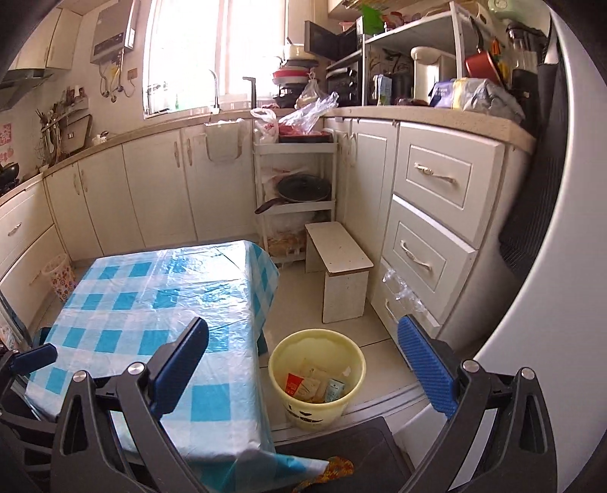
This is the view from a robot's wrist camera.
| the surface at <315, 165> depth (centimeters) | 119.0 |
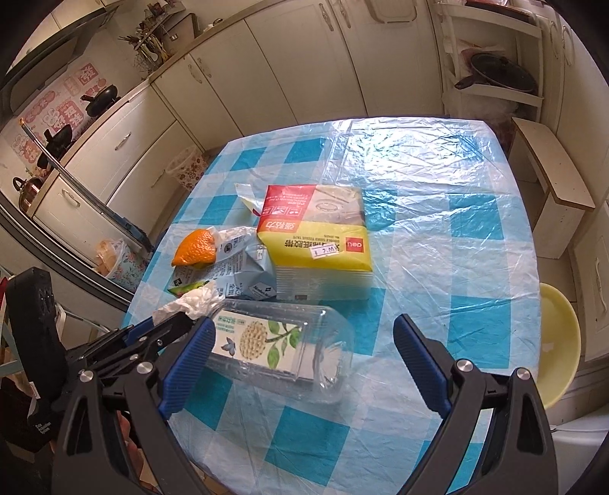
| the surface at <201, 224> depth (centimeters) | 32.2 |
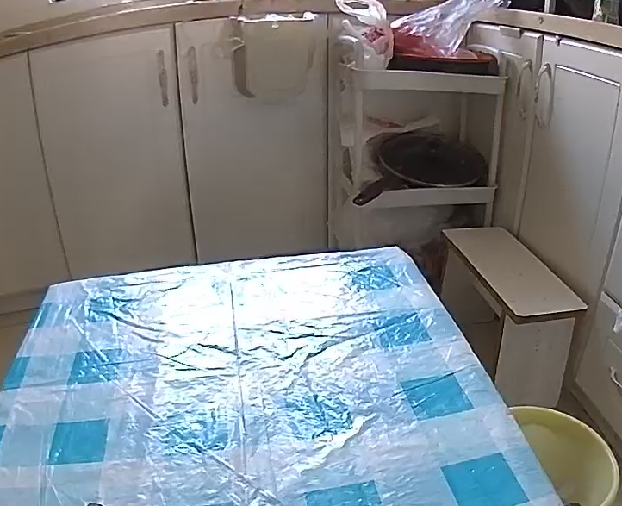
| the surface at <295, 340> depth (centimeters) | 55.5 |
